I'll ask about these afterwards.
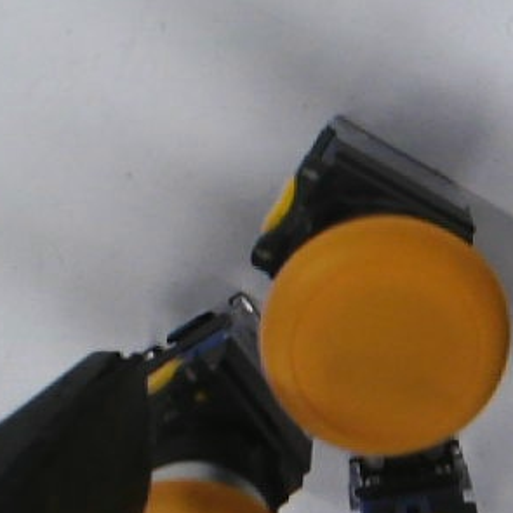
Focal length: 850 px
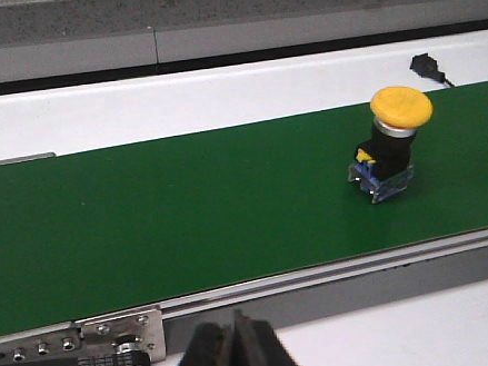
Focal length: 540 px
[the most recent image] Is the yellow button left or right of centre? Right
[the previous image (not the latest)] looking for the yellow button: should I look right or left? Right
